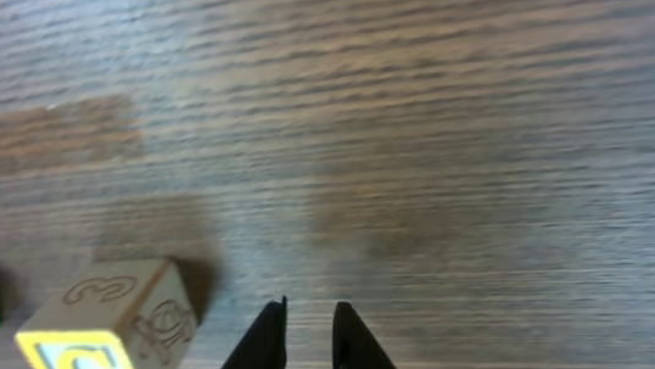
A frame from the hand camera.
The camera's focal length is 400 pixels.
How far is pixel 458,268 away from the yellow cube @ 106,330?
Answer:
I get 0.089 m.
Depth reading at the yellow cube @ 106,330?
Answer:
The yellow cube @ 106,330 sits about 0.091 m away.
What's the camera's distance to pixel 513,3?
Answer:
Estimated at 0.079 m.
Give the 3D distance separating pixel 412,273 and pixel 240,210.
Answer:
0.050 m or so.
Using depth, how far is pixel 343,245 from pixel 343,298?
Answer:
Looks like 0.018 m.
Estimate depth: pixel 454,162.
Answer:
0.094 m, roughly.
